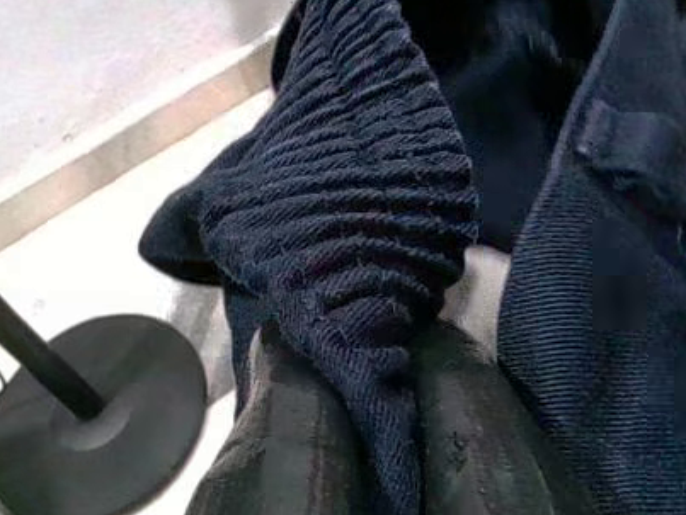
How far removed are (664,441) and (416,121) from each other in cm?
5.4

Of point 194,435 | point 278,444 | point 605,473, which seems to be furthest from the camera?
point 194,435

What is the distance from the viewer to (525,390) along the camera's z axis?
0.289 feet

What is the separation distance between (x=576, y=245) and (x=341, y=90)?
0.042 meters

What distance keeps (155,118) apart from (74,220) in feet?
0.690

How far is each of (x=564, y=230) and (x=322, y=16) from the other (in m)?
0.052

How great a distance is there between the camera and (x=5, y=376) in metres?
0.935

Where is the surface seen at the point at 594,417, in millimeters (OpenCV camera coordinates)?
(32, 21, 88)

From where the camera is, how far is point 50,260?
3.437 ft

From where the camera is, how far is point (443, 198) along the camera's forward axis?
90mm

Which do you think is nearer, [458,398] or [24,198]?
[458,398]

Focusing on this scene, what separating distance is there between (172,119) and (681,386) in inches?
44.19

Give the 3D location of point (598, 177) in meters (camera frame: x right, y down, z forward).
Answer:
(0.037, -0.012, 0.102)

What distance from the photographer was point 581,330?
90 mm

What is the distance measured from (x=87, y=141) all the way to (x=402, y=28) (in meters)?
1.081

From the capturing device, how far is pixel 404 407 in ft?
0.226

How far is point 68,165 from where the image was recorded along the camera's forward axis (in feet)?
3.549

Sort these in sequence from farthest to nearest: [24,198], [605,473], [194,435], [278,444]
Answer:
[24,198]
[194,435]
[605,473]
[278,444]

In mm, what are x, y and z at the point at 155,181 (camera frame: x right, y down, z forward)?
(-302, -122, 1112)

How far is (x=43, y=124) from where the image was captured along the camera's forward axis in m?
1.047

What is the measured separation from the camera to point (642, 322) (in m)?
0.097

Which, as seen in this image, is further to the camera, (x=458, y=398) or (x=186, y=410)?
(x=186, y=410)

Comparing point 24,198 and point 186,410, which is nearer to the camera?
point 186,410
